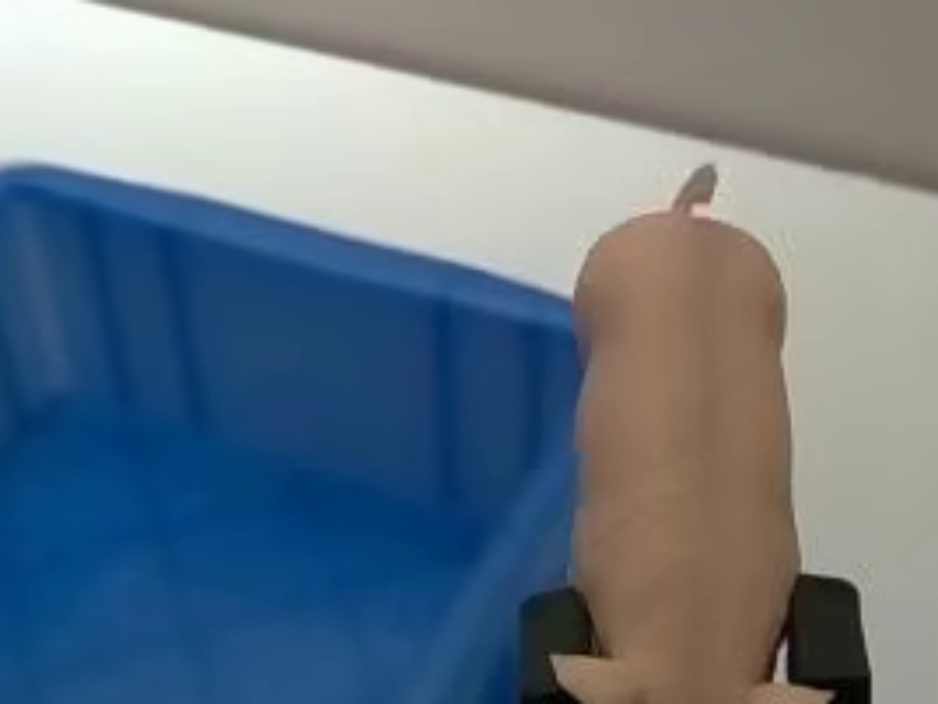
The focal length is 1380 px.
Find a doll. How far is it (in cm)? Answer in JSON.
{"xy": [684, 457], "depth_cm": 16.6}
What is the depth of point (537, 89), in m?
0.547
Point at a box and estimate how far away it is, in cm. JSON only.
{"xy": [61, 604], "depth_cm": 32.2}
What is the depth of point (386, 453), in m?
0.351
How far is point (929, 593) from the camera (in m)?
0.351
